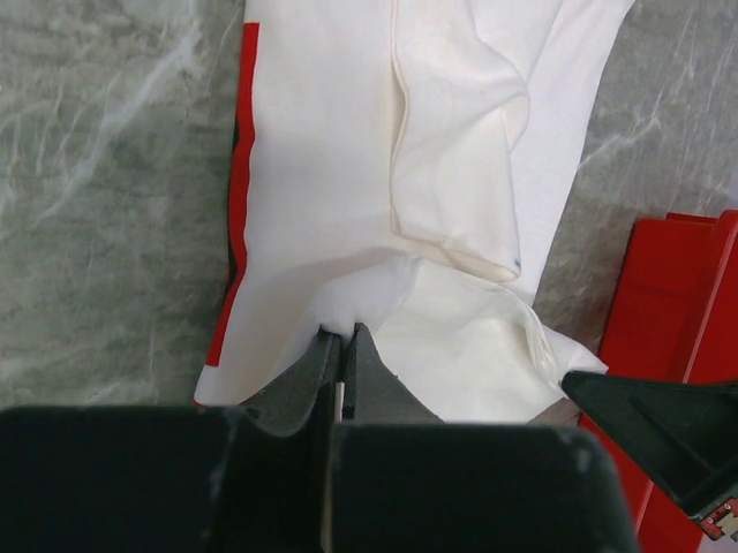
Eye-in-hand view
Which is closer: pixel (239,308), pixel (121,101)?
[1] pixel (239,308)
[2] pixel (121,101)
[2] pixel (121,101)
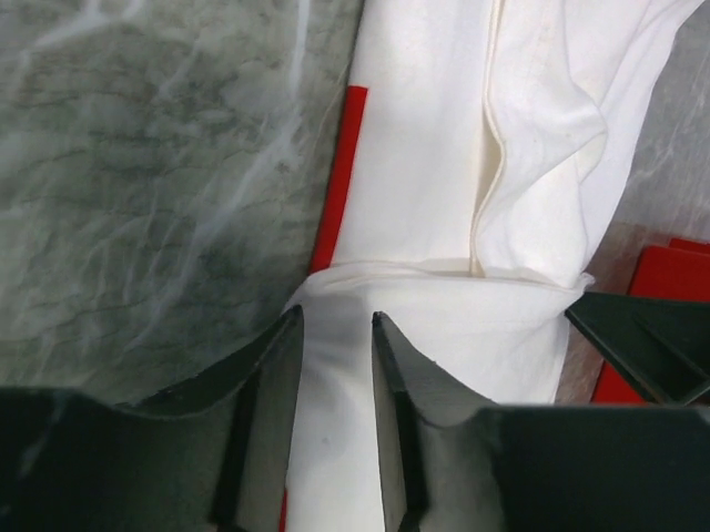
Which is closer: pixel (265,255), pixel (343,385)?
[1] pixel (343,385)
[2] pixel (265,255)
[2] pixel (265,255)
